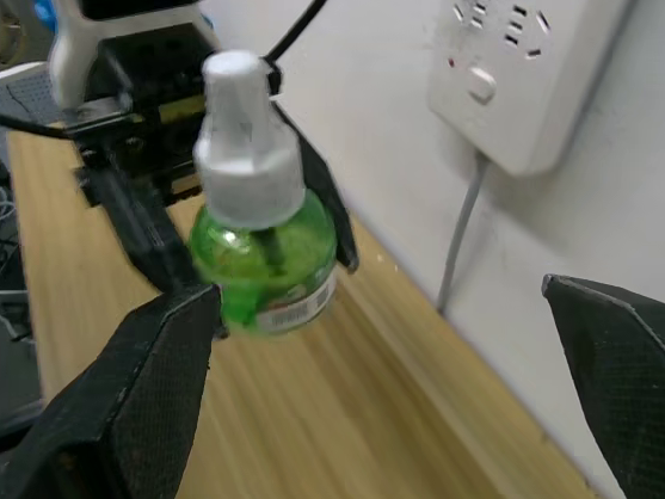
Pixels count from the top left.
Operator: How far does the camera sit from the bottle at x=263, y=247 in cm?
Robot: Its depth is about 12.4 centimeters.
Operator: From where this photo was taken, how far away is the spot at x=167, y=79 in cm?
Robot: I'd estimate 14.6 centimeters.
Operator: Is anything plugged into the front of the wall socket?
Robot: No, it's empty
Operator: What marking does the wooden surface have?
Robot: It has a light brown wood grain running along it.
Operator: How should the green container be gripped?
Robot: Gently, around its sides
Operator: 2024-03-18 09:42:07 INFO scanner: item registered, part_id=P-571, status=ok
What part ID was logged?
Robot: P-571
